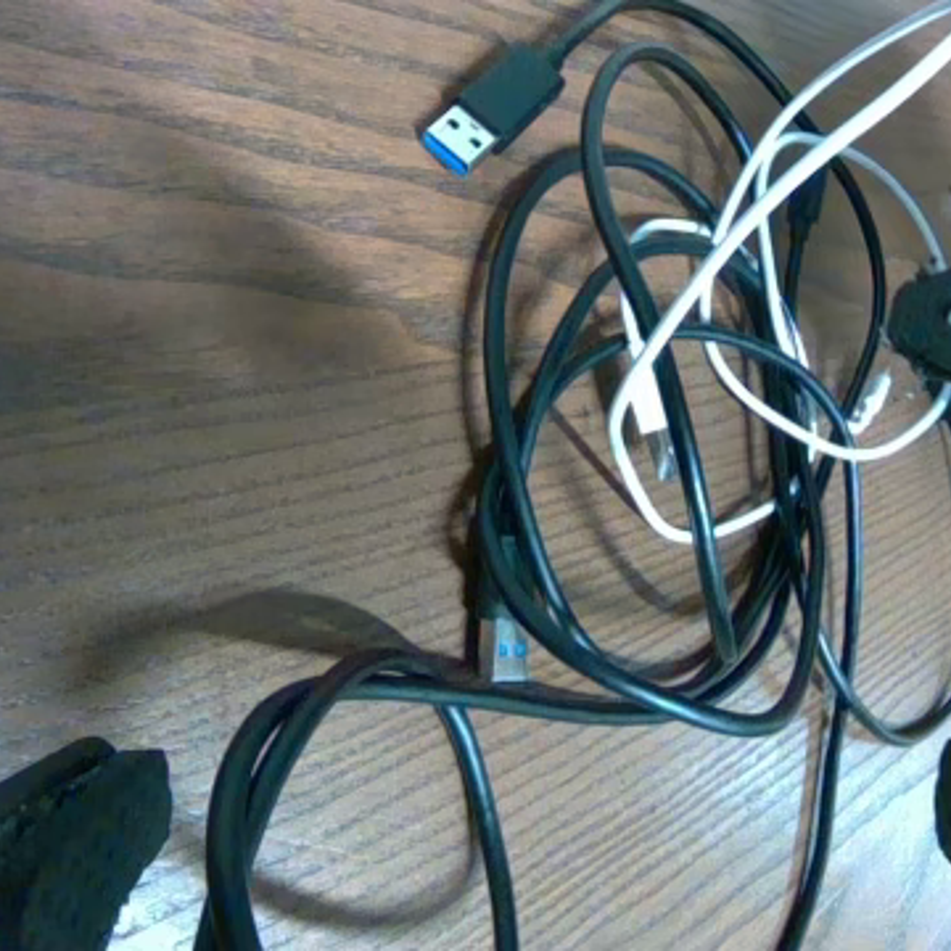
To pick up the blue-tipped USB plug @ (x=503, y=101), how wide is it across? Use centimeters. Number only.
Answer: 1.5
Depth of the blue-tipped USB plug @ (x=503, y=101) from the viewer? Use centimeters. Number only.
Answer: 19.2
